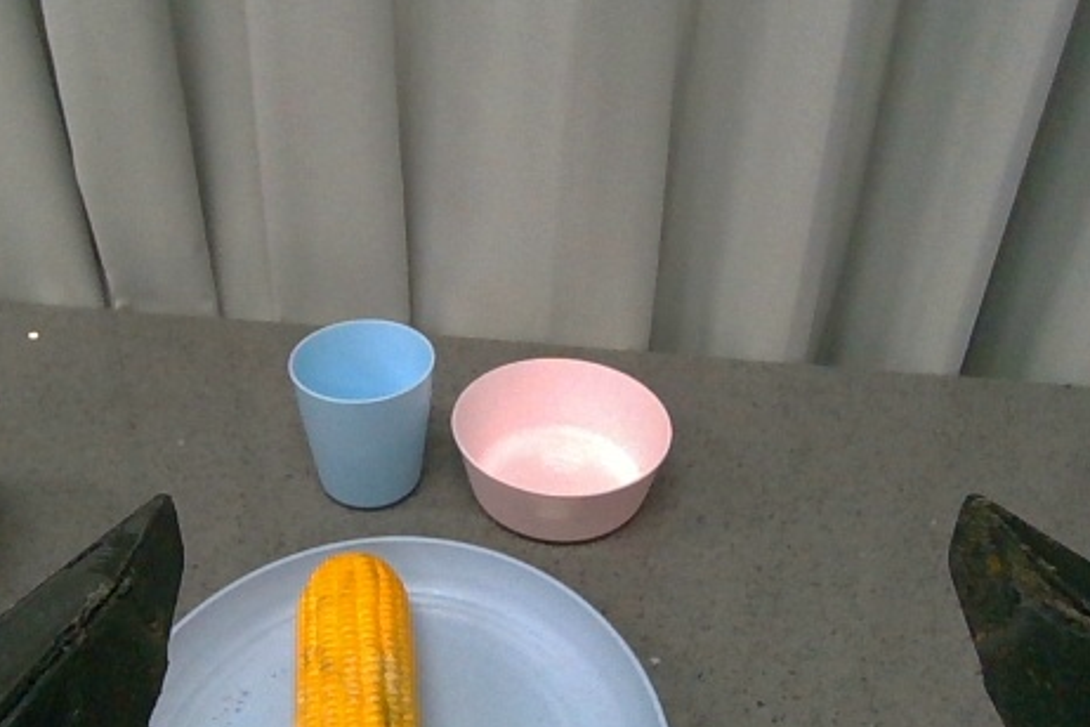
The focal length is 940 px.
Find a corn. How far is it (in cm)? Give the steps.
Location: (357, 704)
Edges: (296, 708), (418, 708)
Span in the image = 418 − 296 = 122 px
Actual span ≈ 4.7 cm
Depth = focal length × actual span ÷ span in the image = 940 × 4.7 ÷ 122 = 36.2 cm
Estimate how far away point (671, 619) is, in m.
0.452
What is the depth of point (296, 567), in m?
0.442
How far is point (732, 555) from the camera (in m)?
0.489
